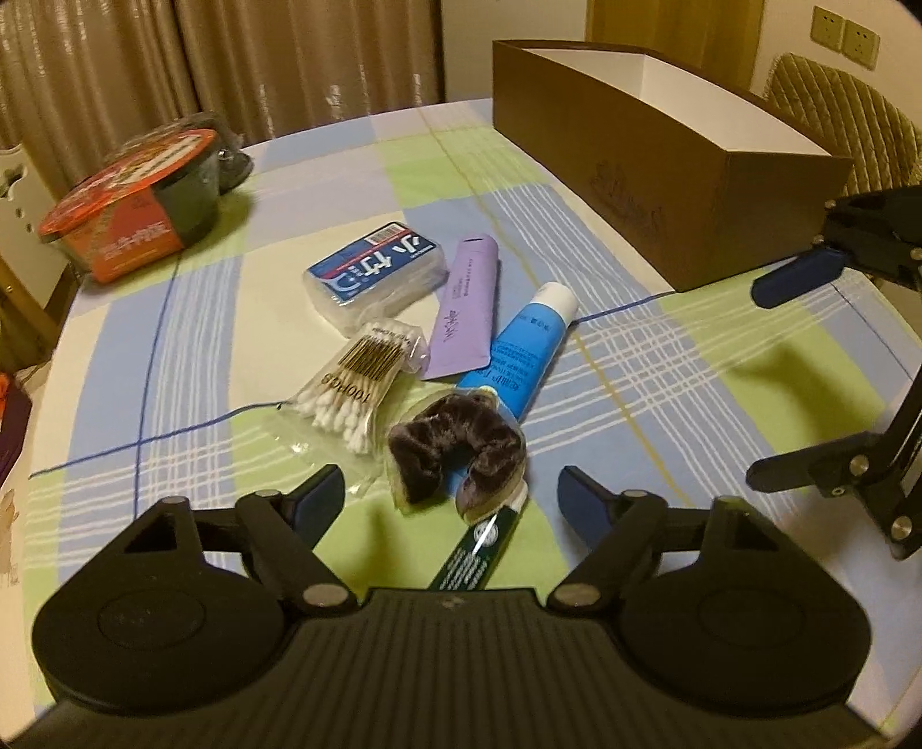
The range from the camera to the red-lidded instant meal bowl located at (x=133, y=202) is 265 millimeters.
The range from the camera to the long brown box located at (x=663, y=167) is 250 millimeters.
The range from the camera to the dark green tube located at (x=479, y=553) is 167 millimeters.
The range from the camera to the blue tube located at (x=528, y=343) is 230 millimeters.
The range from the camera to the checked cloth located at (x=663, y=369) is 241 millimeters.
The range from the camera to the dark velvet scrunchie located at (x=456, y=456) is 178 millimeters.
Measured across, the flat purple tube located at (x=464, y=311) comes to 37 millimeters.
